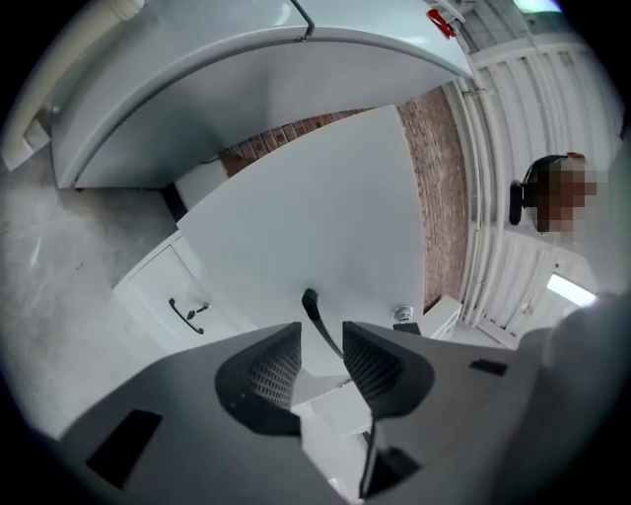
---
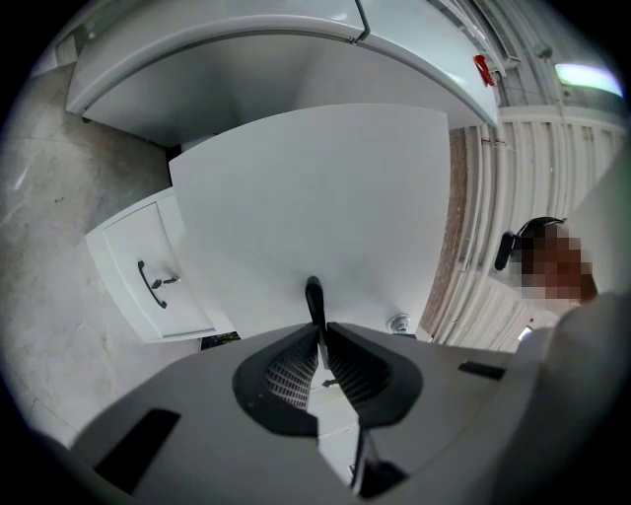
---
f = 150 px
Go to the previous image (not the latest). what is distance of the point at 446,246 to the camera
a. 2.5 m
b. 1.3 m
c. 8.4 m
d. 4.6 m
b. 1.3 m
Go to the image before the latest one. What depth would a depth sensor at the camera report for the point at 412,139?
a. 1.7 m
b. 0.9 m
b. 0.9 m
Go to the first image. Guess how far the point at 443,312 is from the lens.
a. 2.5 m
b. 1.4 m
b. 1.4 m
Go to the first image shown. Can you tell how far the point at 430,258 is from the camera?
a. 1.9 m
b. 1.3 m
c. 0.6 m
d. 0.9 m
b. 1.3 m
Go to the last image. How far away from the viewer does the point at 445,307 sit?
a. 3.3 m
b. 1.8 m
b. 1.8 m
